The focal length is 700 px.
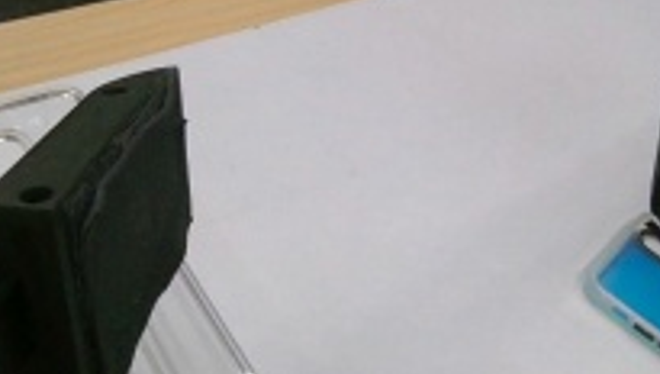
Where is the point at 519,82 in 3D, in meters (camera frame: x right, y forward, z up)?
(0.129, 0.461, 0.071)

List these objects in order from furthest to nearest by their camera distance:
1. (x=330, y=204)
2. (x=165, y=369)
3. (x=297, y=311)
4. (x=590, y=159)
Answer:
(x=590, y=159) > (x=330, y=204) > (x=297, y=311) > (x=165, y=369)

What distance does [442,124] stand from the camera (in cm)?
42.2

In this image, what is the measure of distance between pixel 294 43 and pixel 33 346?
1.316 ft

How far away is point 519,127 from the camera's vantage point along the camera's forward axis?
1.405 ft

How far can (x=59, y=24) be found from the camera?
480 millimetres

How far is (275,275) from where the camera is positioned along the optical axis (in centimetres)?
33.1

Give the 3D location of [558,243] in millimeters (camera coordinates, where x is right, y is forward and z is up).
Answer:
(120, 364, -29)

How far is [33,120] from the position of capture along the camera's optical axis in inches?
14.90

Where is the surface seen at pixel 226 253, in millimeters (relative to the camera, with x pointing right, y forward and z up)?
(-47, 337, -30)

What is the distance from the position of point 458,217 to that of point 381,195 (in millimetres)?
42

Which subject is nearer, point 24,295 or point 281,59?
point 24,295

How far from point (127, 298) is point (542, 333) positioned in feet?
0.899

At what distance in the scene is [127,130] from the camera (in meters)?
0.087

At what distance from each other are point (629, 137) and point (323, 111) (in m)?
0.197

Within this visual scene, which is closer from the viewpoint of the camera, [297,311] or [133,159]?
[133,159]

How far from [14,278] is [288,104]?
34.9 cm

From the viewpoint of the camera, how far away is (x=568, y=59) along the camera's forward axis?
0.487 m

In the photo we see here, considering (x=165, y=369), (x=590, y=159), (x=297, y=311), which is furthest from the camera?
(x=590, y=159)

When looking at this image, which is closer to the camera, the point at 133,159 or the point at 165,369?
the point at 133,159

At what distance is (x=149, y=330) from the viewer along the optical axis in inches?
11.98

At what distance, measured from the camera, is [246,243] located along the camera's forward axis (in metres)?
0.342

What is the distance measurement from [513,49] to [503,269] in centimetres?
20.1
